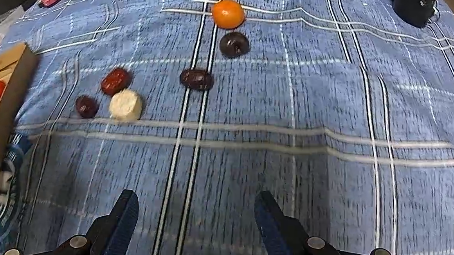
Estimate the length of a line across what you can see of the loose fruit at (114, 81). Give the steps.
Physical span ≈ 3.2 cm
Edges: (102, 92), (128, 71)
Apparent span = √((128 - 102)² + (92 - 71)²) = 33 px
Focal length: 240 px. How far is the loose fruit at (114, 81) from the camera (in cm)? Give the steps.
Distance from the camera = focal length · physical span / apparent span = 240 · 3.2 / 33 = 23.3 cm
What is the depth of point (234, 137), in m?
0.176
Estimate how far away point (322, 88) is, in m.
0.177
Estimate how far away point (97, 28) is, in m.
0.295
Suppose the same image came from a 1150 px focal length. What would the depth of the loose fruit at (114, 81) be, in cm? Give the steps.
Distance from the camera = focal length · physical span / apparent span = 1150 · 3.2 / 33 = 111.5 cm
